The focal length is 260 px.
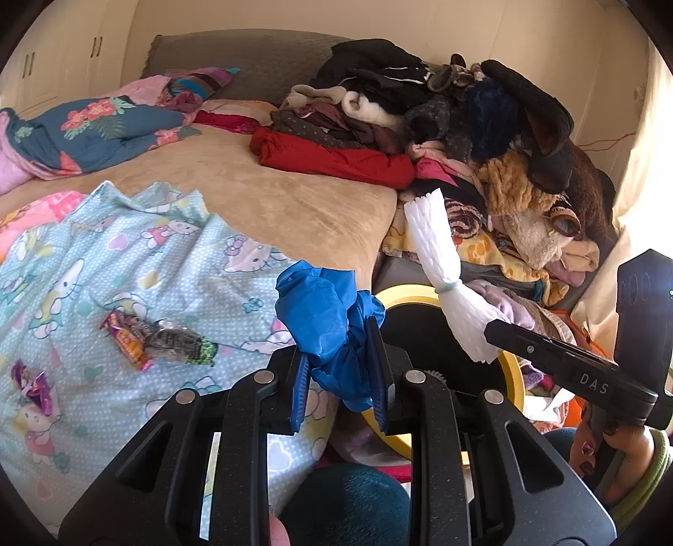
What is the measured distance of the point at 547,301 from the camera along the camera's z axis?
0.796m

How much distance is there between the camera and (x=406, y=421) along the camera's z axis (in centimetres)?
6.4

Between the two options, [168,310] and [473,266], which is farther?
[473,266]

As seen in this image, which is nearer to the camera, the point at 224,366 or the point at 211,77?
the point at 224,366

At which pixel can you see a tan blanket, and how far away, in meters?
(269, 189), 0.597 meters

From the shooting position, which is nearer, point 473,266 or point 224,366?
point 224,366

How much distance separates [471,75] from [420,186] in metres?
0.489

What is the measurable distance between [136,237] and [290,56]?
1.374 m

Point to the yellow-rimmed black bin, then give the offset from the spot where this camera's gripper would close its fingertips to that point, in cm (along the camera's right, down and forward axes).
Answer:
(510, 373), offset (25.9, 12.3, 16.6)

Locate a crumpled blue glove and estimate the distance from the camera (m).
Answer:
(324, 311), 0.101 m

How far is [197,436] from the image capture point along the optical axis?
0.194 ft

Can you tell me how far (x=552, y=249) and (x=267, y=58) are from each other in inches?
65.01

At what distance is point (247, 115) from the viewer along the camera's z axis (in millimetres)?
1041

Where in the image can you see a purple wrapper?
(33, 384)

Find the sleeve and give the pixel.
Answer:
(645, 468)

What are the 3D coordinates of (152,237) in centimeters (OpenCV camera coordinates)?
(-28.5, -4.7, 32.6)

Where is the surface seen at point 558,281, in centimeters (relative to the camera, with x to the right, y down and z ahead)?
(87.2, 5.4, 73.7)

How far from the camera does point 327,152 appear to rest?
0.729 m

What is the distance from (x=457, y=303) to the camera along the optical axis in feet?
0.594

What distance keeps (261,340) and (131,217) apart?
315 millimetres

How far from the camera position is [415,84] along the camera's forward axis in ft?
2.397

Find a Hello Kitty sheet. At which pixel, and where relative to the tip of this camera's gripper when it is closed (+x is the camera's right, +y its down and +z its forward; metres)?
[125,261], offset (-0.299, -0.044, 0.148)

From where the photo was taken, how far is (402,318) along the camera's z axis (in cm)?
38.2
